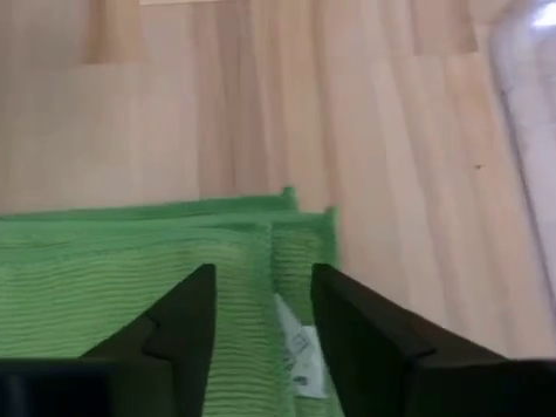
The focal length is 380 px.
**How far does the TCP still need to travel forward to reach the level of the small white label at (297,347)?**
Approximately 0.4 in.

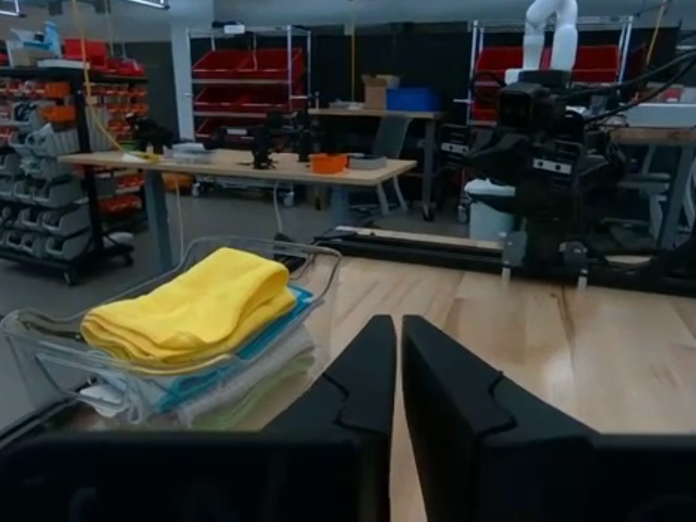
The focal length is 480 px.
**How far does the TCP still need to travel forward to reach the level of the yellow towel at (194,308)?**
Approximately 10.5 in.

